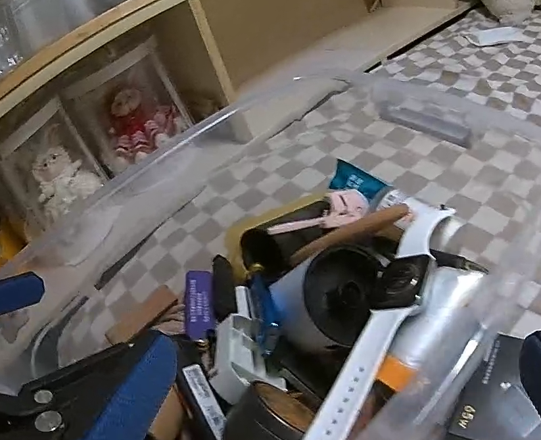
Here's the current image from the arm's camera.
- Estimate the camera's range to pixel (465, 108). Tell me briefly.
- About 273 millimetres from the camera.
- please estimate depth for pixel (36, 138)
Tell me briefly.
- Around 519 millimetres.
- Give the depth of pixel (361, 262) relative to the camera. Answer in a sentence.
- The depth is 260 millimetres.
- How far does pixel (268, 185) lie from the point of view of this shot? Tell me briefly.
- Around 581 millimetres.
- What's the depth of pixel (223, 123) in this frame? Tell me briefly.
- 336 millimetres, roughly.
